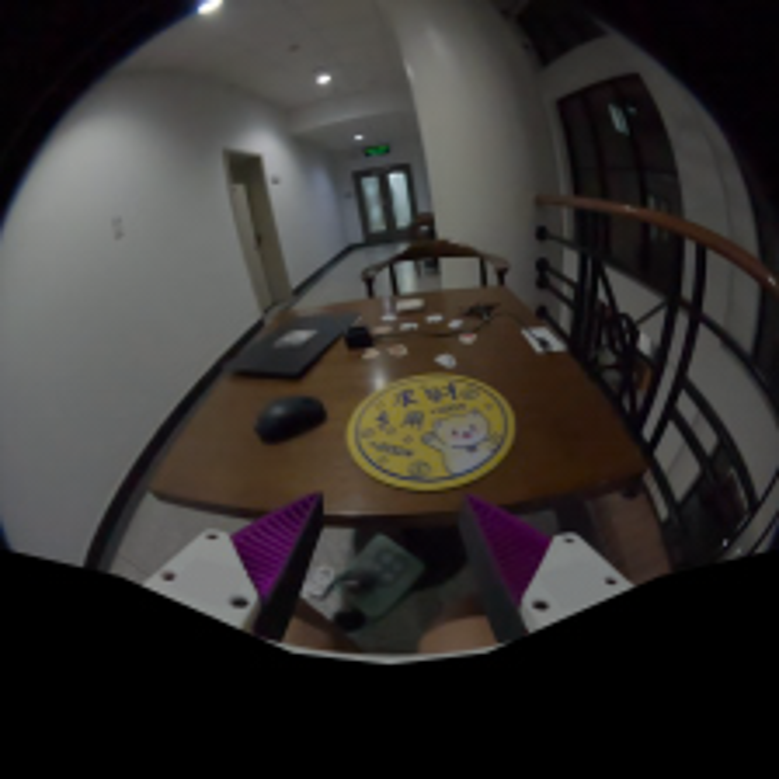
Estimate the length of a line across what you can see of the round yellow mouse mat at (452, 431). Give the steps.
Physical size ~ 21.3 cm
Edge pixels: (349, 431), (512, 431)
Apparent size = 512 - 349 = 163 px
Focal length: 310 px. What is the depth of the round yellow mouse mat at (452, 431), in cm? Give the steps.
Depth = focal length * physical size / apparent size = 310 * 21.3 / 163 = 40.5 cm
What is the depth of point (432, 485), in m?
0.31
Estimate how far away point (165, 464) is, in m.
0.39
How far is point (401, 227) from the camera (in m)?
6.44
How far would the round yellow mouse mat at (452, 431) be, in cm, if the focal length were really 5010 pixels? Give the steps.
Depth = focal length * physical size / apparent size = 5010 * 21.3 / 163 = 654.7 cm
